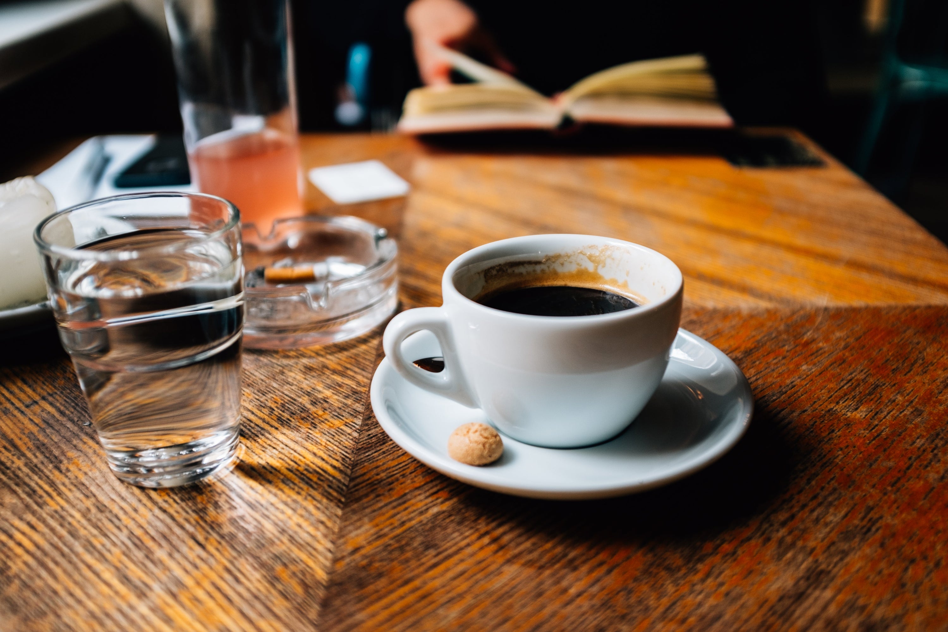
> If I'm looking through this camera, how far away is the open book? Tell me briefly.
The open book sits 0.785m from the camera.
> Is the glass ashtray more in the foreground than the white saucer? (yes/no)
No
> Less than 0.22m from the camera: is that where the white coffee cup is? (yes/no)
No
